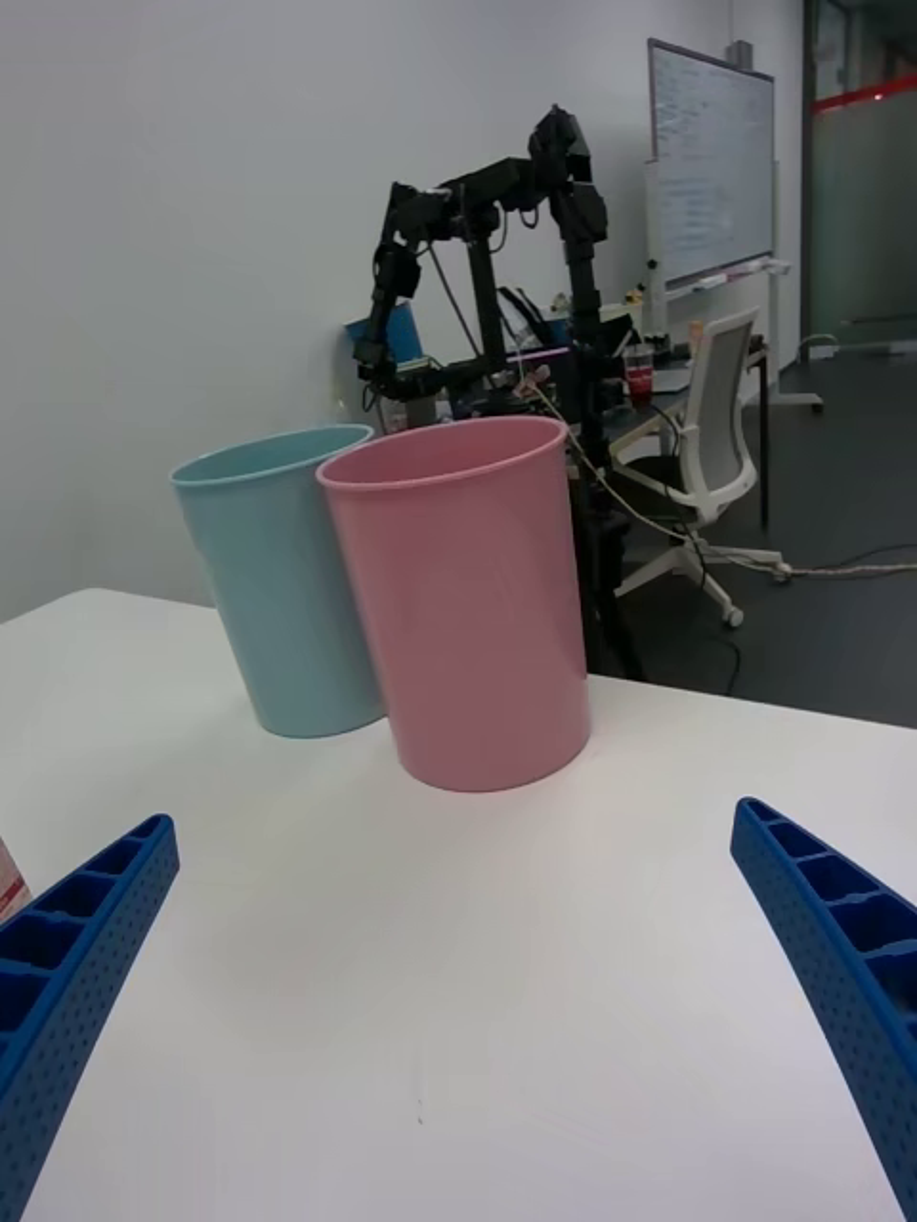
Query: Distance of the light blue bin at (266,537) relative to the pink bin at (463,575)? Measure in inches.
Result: roughly 6.8 in
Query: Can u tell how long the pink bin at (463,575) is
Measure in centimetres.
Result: About 26.4 cm, I think.
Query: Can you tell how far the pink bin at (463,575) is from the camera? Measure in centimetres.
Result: Roughly 44.1 cm from the viewpoint.
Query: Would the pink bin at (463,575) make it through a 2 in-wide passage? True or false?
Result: False.
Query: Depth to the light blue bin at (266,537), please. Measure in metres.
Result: About 0.538 m from the camera.
